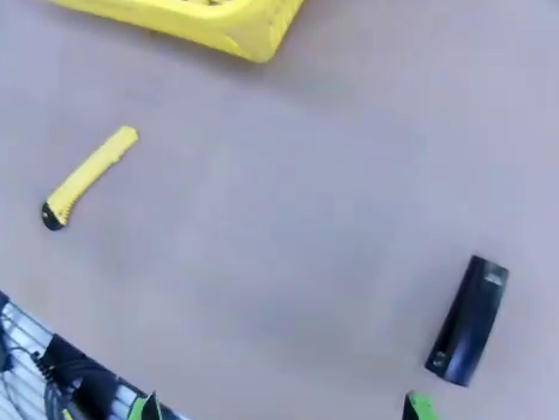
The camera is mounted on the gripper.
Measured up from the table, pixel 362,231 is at 0.0 cm.
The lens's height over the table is 41.0 cm.
